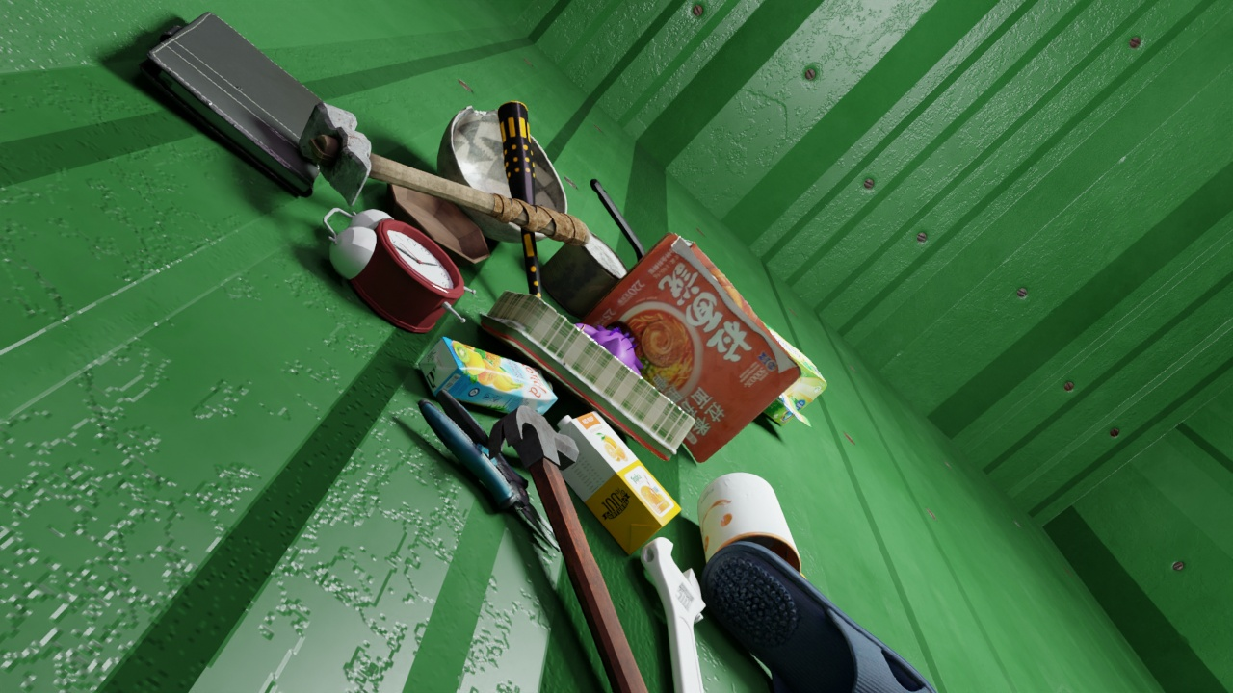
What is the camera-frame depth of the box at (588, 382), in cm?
83.4
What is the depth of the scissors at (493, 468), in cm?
64.4
